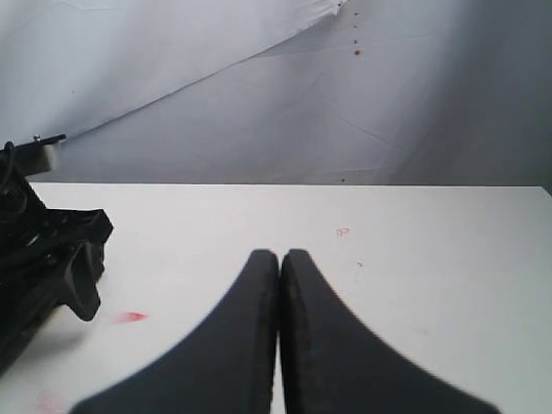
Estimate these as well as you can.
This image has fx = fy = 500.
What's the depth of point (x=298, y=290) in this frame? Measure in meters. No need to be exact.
0.10 m
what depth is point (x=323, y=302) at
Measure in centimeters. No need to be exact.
9 cm
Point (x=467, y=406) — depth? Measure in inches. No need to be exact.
2 in
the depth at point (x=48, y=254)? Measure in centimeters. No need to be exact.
39 cm
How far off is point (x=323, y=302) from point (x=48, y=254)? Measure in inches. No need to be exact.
14 in
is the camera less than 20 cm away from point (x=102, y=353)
Nope
